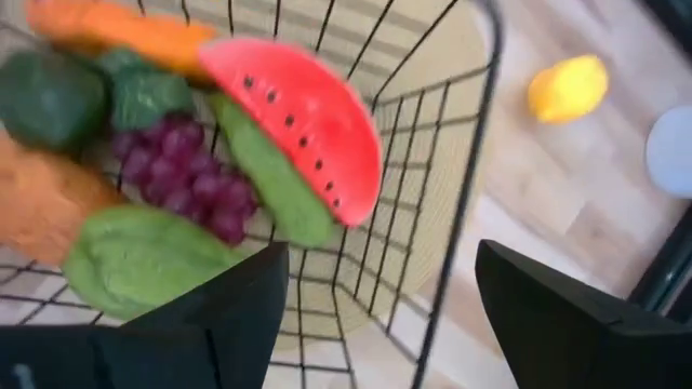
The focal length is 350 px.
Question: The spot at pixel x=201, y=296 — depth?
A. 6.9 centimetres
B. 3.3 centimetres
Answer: A.

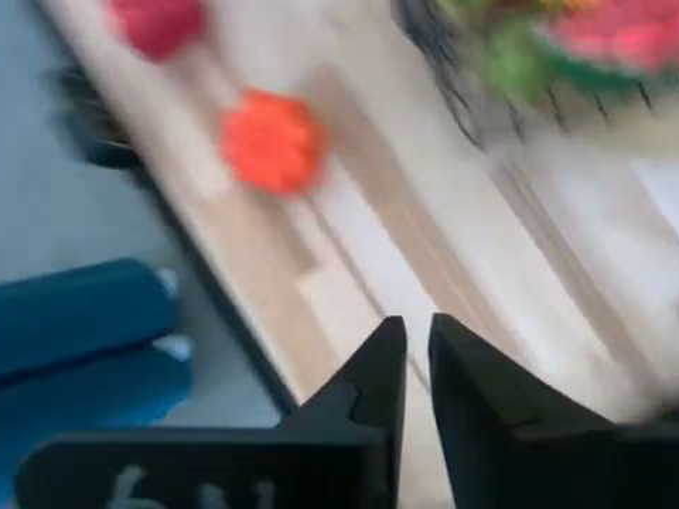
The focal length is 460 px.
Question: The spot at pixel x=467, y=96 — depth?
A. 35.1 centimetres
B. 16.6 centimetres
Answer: A.

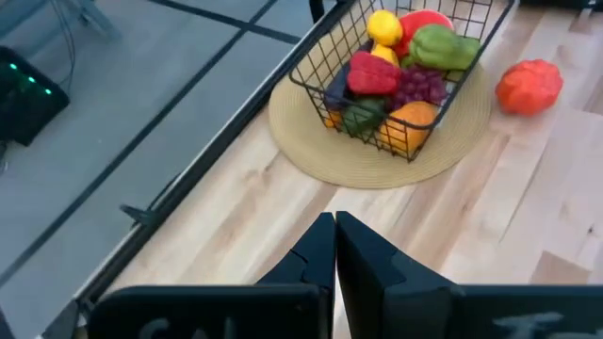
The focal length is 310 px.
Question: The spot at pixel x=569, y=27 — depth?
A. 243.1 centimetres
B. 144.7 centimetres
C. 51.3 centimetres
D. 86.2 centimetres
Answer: C.

